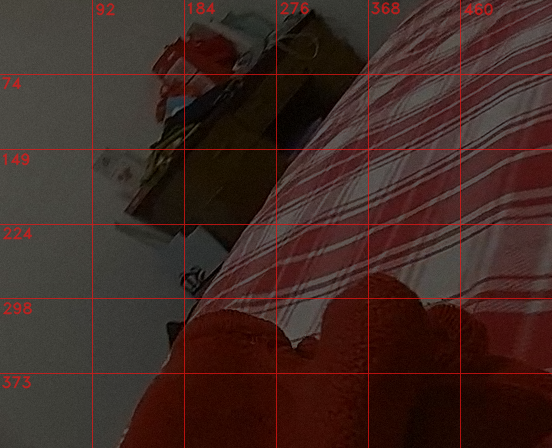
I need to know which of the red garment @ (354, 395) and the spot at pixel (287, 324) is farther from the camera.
The spot at pixel (287, 324).
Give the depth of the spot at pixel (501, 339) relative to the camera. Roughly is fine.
22 cm.
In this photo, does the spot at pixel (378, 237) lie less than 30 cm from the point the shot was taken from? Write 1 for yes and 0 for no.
0
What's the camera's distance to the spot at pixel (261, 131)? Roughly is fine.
212 cm.
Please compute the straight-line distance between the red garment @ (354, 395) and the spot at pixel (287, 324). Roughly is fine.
36 cm.
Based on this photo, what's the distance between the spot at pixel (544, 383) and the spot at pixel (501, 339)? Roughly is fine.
11 cm.
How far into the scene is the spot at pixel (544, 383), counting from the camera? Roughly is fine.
11 cm.
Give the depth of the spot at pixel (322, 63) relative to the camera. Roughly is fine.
231 cm.
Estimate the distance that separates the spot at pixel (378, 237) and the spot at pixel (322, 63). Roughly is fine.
205 cm.
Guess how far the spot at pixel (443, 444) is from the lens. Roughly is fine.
10 cm.
